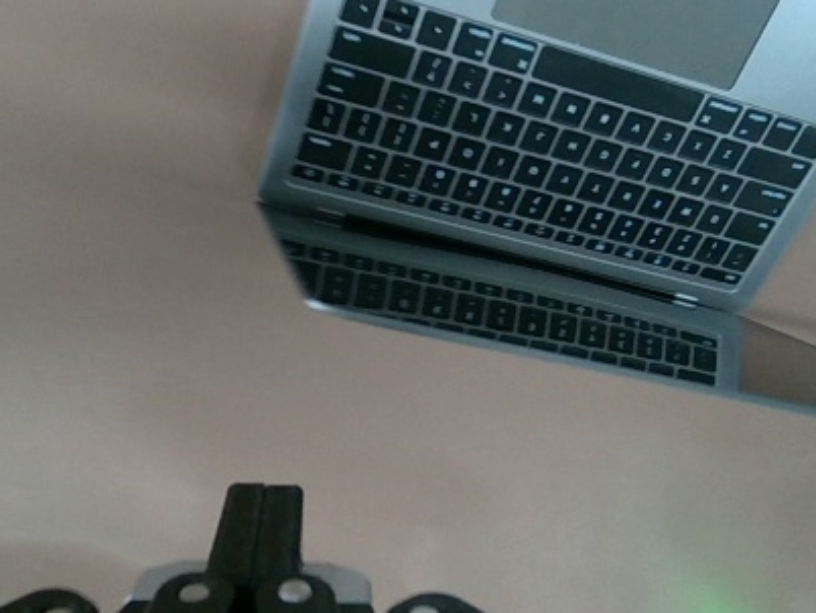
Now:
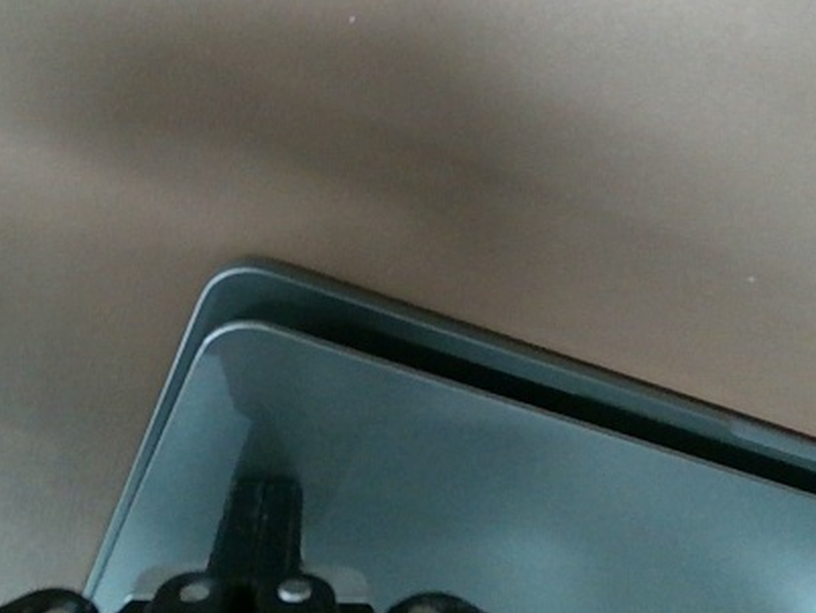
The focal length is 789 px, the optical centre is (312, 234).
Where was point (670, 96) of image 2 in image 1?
out of view
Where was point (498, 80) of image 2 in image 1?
out of view
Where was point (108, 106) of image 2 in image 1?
out of view
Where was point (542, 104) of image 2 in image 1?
out of view
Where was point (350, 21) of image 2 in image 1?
out of view
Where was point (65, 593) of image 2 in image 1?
on the gripper
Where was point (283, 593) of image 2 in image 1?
on the gripper
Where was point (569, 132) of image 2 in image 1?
out of view
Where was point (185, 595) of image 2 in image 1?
on the gripper
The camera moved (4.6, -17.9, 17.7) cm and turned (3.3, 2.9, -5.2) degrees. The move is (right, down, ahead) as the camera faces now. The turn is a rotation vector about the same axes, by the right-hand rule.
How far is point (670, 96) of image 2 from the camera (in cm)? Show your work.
Match in image 1: out of view, so can't triangulate
Depth by eye ~ 15.3 cm
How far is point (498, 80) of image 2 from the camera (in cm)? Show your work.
Match in image 1: out of view, so can't triangulate
Depth by eye ~ 15.0 cm
